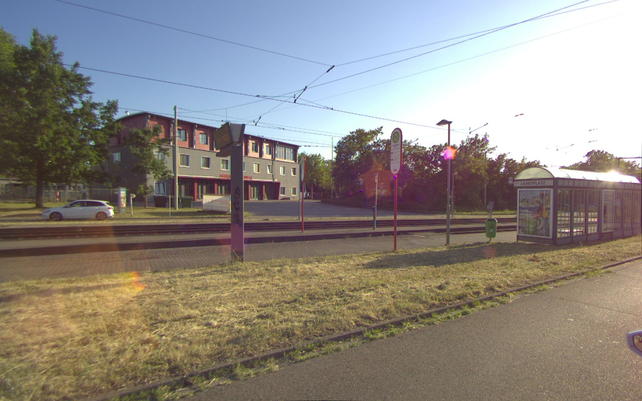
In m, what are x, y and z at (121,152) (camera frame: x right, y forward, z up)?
(-29.54, 48.20, 7.11)

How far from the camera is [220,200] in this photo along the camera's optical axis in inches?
1366

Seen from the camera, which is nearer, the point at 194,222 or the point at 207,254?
the point at 207,254

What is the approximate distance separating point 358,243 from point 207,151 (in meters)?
48.4

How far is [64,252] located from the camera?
975 cm

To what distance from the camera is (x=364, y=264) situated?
775 centimetres

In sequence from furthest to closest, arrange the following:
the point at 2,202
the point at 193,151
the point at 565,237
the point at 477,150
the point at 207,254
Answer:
the point at 477,150, the point at 193,151, the point at 2,202, the point at 565,237, the point at 207,254

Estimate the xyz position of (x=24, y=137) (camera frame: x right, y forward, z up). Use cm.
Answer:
(-2295, 2530, 485)

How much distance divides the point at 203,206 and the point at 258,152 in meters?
32.0

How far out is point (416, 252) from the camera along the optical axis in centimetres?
951

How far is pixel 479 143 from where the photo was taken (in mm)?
65163

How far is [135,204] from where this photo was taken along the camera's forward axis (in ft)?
127

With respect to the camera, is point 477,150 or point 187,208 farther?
point 477,150

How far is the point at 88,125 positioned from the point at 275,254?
33.6m

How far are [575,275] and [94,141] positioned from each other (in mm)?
40899

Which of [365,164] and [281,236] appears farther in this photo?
[365,164]

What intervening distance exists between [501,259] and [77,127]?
116ft

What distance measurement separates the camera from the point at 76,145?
91.8 feet

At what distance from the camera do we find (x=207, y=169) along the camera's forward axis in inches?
2148

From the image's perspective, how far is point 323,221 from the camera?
2367 centimetres

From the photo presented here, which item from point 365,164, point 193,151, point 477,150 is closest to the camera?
point 193,151

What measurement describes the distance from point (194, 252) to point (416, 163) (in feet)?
202

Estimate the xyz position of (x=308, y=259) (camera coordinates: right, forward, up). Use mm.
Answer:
(-379, 8493, -1399)
